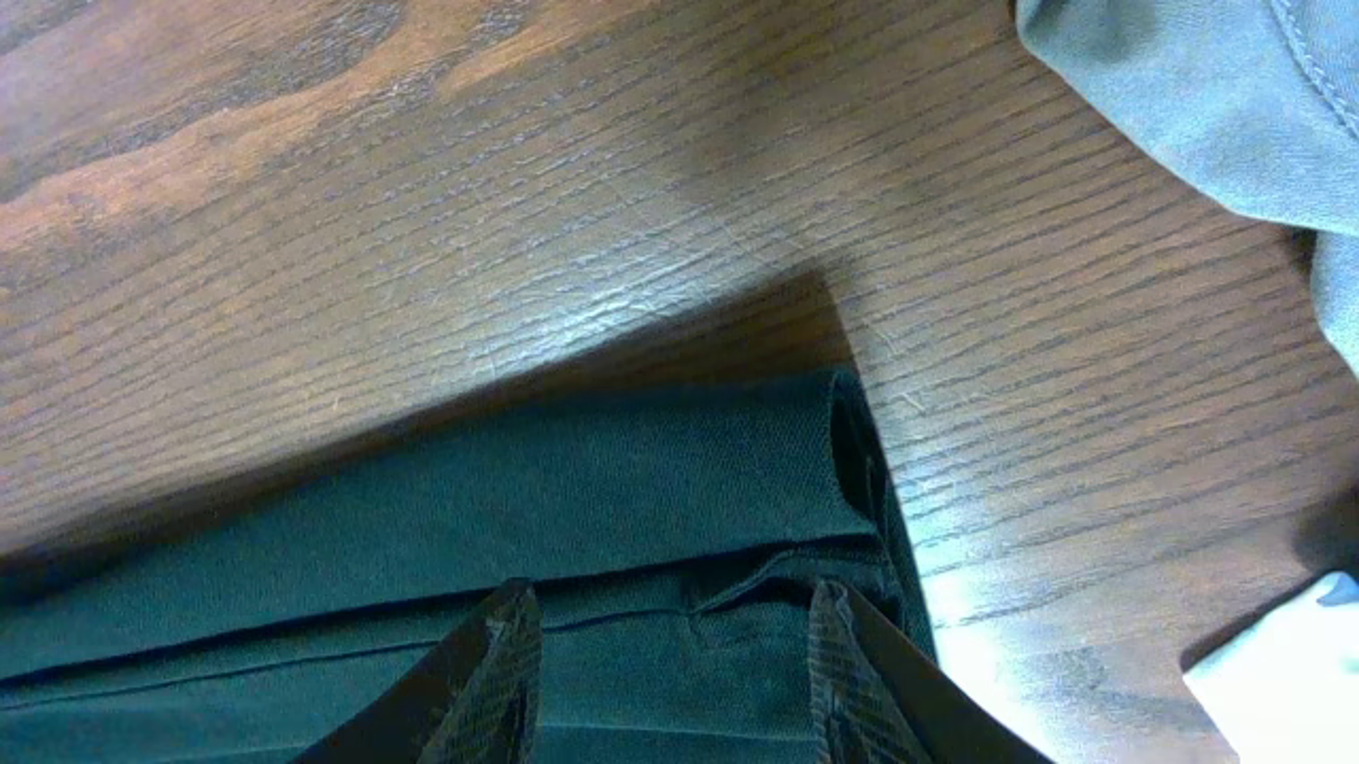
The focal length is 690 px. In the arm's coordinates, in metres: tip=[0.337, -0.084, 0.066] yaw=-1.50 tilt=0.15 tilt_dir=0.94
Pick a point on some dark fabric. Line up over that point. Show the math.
Dark fabric: pixel (672, 501)
Where the gripper would land: (706, 442)
Gap right in the image ≈ -0.007 m
Gap up in the image ≈ -0.016 m
Image right, in the arm's axes = (cos(yaw), sin(yaw)) = (cos(-1.50), sin(-1.50)) = (0.071, -0.997)
Image up, in the arm's axes = (-sin(yaw), cos(yaw)) = (0.997, 0.071)
Move = gap right × image right + gap up × image up = -0.007 × (0.071, -0.997) + (-0.016) × (0.997, 0.071) = (-0.016, 0.006) m
Target = tip + move = (0.337, -0.084) + (-0.016, 0.006) = (0.321, -0.078) m
Distance to move = √((-0.016)² + 0.006²) = 0.017 m
Lined up before the move (within 0.02 m)? 0.017 < 0.02, so yes
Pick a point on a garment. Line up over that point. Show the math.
Garment: pixel (1219, 77)
Where the gripper would land: (706, 442)
Gap right in the image ≈ 0.082 m
Gap up in the image ≈ 0.073 m
Image right, in the arm's axes = (cos(yaw), sin(yaw)) = (cos(-1.50), sin(-1.50)) = (0.071, -0.997)
Image up, in the arm's axes = (-sin(yaw), cos(yaw)) = (0.997, 0.071)
Move = gap right × image right + gap up × image up = 0.082 × (0.071, -0.997) + 0.073 × (0.997, 0.071) = (0.079, -0.077) m
Target = tip + move = (0.337, -0.084) + (0.079, -0.077) = (0.416, -0.161) m
Distance to move = √(0.079² + (-0.077)²) = 0.110 m
Lined up before the move (within 0.02 m)? 0.110 ≥ 0.02, so no
